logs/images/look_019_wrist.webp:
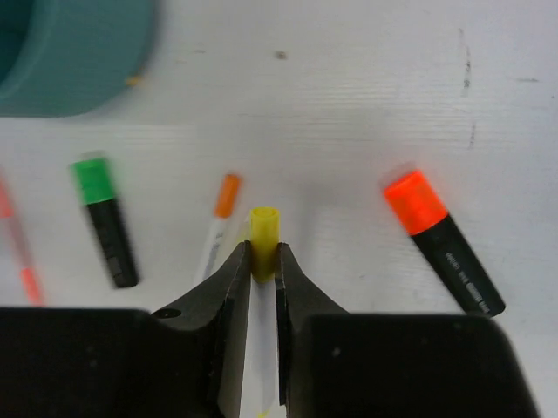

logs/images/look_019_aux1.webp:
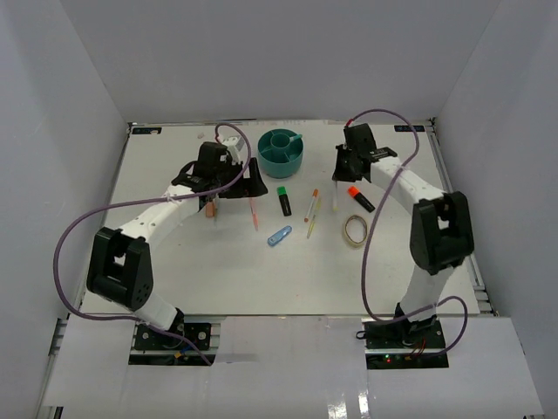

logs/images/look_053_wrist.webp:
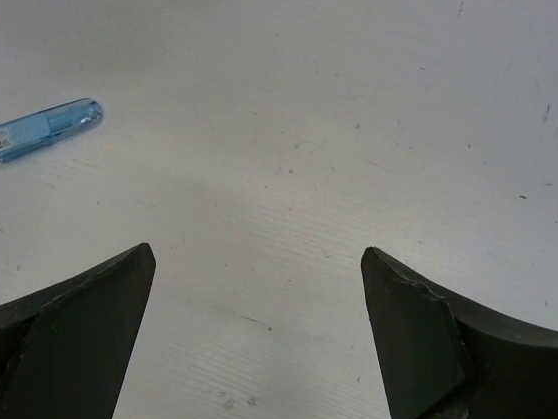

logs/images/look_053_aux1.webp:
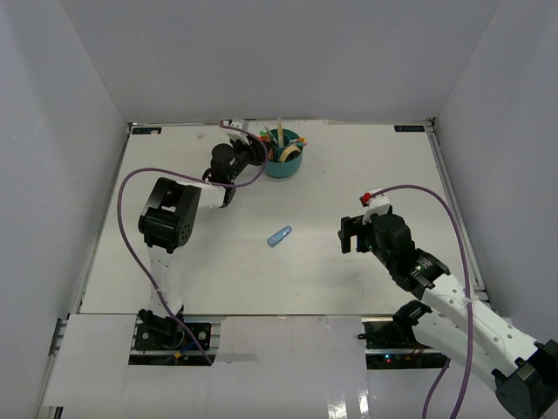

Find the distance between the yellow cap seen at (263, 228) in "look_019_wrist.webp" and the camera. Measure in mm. around 136mm
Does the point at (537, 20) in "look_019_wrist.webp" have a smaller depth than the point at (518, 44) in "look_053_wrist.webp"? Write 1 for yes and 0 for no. 1
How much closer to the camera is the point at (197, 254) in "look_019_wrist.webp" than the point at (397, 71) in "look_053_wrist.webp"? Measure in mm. 49mm
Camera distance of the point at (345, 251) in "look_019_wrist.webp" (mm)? around 227mm
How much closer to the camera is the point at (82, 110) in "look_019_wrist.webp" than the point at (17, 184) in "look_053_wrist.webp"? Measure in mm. 63mm
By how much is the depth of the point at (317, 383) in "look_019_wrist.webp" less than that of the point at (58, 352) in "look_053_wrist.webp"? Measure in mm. 52mm
